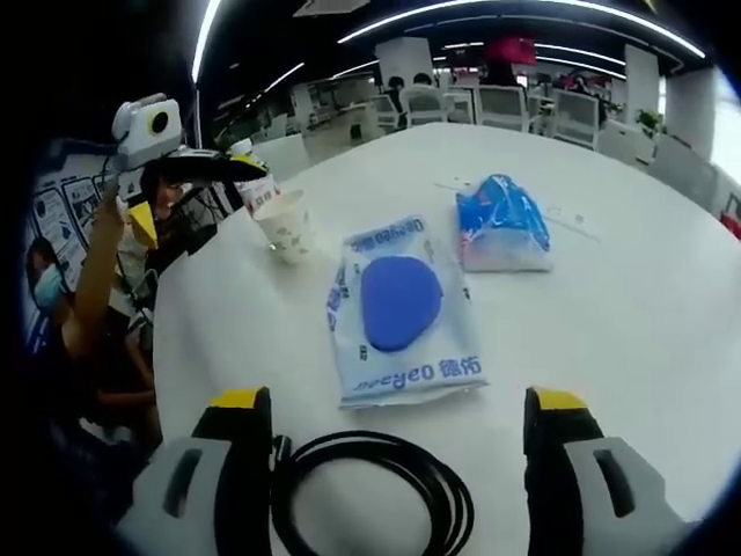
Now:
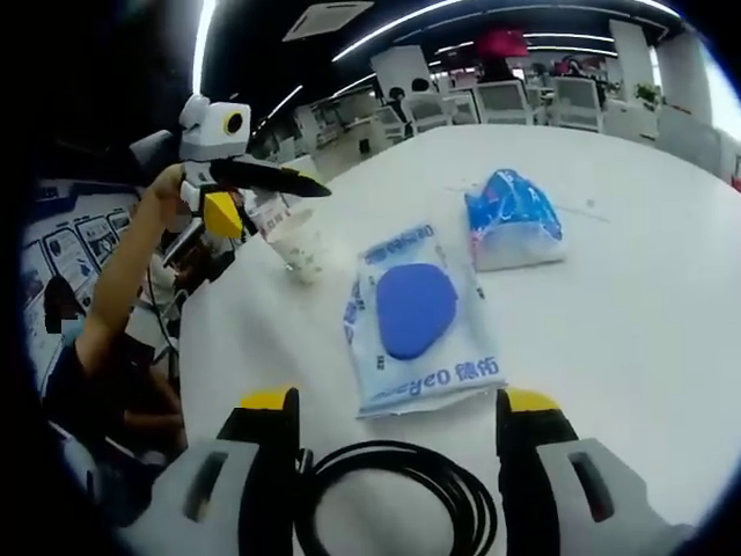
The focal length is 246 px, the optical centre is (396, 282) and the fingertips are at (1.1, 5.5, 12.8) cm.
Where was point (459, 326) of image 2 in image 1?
[443, 323]
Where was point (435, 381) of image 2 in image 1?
[419, 376]
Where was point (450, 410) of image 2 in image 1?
[432, 405]
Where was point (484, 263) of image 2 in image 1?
[472, 264]
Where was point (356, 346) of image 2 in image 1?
[338, 334]
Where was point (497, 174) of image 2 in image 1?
[492, 178]
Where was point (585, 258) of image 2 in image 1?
[569, 271]
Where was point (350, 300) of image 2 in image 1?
[333, 287]
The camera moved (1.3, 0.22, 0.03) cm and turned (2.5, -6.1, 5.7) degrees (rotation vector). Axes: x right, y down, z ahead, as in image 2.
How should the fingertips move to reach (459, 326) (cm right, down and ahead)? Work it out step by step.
Match in image 1: (443, 323)
Lens distortion: small
Corrected for the turn = (443, 323) rotated by (-2.5, 6.1, -5.7) degrees = (476, 329)
Shift in x = 476 - 459 = 17 px
Pixels from centre = 476 - 396 = 80 px
Depth = (focal length * move right - pixels from centre * move ahead) / shift = (246 * 1.3 - 80 * 0.03) / 17 = (319.8 - 2.4) / 17 = 317.4 / 17 = 18.7 cm
Right of the camera ≈ 4.9 cm
Down from the camera ≈ 3.5 cm
Offset = (right, down, depth) - fingertips = (4.9, 3.5, 18.7) - (1.1, 5.5, 12.8) = (3.8, -2.0, 5.9) cm
Would closing now pinch that exact spot? no
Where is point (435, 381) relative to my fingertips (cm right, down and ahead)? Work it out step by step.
Match in image 1: (419, 376)
Lens distortion: small
Corrected for the turn = (419, 376) rotated by (-2.5, 6.1, -5.7) degrees = (457, 386)
Shift in x = 457 - 435 = 22 px
Pixels from centre = 457 - 396 = 61 px
Depth = (focal length * move right - pixels from centre * move ahead) / shift = (246 * 1.3 - 61 * 0.03) / 22 = (319.8 - 1.83) / 22 = 317.97 / 22 = 14.5 cm
Right of the camera ≈ 2.4 cm
Down from the camera ≈ 6.3 cm
Offset = (right, down, depth) - fingertips = (2.4, 6.3, 14.5) - (1.1, 5.5, 12.8) = (1.3, 0.8, 1.7) cm
Would closing now pinch that exact spot? no
